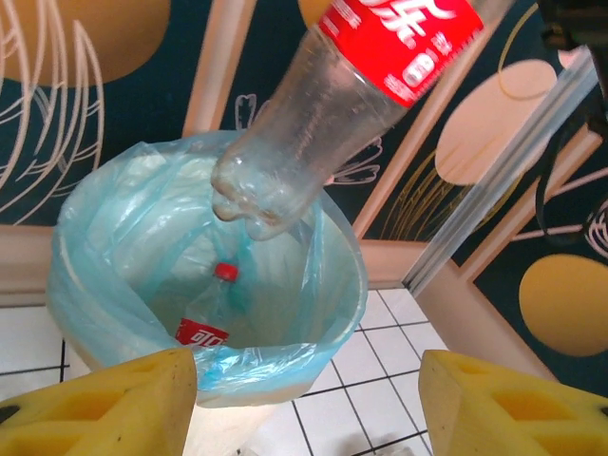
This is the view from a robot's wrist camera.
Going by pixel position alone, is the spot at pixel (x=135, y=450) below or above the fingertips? Below.
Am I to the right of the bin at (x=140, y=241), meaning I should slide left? Yes.
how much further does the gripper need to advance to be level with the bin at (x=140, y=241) 27.9cm.
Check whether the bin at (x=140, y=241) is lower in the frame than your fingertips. No.
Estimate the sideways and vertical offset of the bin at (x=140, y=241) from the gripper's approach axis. 17.4cm left / 11.5cm down.
